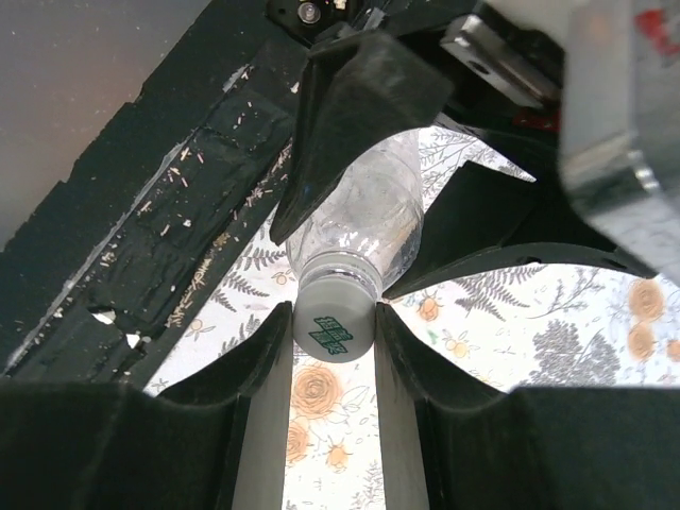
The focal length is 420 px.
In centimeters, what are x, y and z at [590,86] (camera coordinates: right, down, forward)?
(3.4, -2.3, 5.6)

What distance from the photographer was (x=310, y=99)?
157mm

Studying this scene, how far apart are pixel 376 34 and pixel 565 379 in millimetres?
377

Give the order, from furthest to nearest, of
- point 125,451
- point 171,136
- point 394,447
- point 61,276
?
point 171,136, point 61,276, point 394,447, point 125,451

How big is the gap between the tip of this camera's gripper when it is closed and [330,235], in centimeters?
3.2

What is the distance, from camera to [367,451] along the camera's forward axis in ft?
1.078

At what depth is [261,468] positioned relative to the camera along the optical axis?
6.8cm

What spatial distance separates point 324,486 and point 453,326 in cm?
16.4

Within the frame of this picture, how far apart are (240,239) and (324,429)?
166mm

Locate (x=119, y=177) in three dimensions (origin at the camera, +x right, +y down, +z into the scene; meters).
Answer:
(-0.172, -0.063, 0.322)

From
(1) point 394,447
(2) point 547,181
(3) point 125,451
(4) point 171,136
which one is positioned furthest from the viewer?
(4) point 171,136

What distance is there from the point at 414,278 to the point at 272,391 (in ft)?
0.403

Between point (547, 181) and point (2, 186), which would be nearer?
point (547, 181)

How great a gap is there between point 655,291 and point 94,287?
19.55 inches

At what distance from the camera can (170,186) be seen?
332 millimetres

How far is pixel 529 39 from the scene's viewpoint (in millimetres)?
88

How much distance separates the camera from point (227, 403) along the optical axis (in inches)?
2.47

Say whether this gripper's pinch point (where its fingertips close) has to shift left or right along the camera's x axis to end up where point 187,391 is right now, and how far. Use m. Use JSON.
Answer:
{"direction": "left", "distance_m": 0.026}

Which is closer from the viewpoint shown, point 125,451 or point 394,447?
point 125,451

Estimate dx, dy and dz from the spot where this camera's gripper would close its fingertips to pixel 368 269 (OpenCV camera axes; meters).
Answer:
(0.012, -0.016, 0.007)

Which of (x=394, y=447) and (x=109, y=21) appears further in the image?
(x=109, y=21)

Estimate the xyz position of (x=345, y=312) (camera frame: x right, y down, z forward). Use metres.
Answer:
(0.002, 0.017, 0.137)

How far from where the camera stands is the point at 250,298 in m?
0.328

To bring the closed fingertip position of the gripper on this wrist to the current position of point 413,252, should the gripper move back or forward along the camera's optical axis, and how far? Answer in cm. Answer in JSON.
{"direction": "forward", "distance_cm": 2.7}

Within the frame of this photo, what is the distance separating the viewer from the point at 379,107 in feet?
0.307

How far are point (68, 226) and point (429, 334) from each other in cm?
29.5

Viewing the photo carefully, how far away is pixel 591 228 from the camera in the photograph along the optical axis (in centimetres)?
12.5
